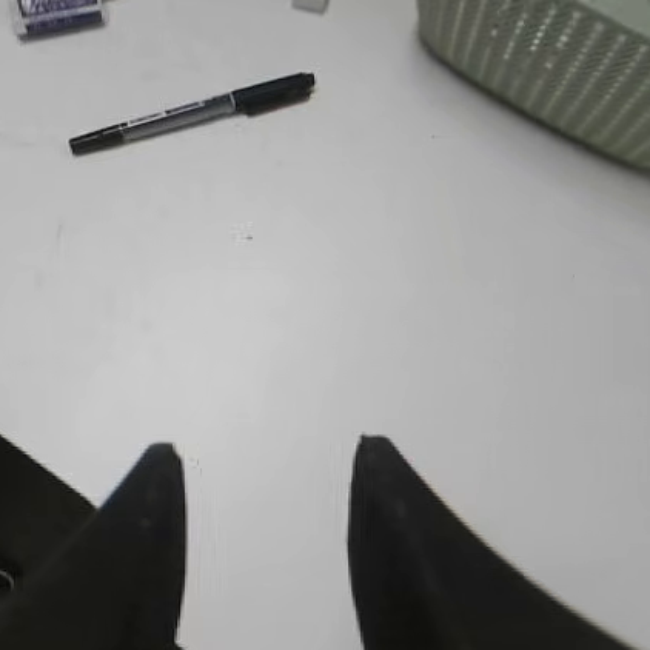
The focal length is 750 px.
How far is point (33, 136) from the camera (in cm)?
39.3
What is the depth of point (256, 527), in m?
0.328
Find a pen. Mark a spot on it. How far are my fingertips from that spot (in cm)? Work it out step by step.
Where the fingertips would meet: at (272, 500), depth ≈ 12.1 cm
Pen: at (190, 111), depth ≈ 39.8 cm
Forward = object depth - fingertip depth = 39.8 - 12.1 = 27.7 cm
Right of the fingertips ≈ -4.6 cm
Down from the fingertips ≈ -14.7 cm
Total distance = √(forward² + right² + down²) = √(27.7² + (-4.6)² + (-14.7)²) = 31.7 cm
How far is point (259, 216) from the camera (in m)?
0.385
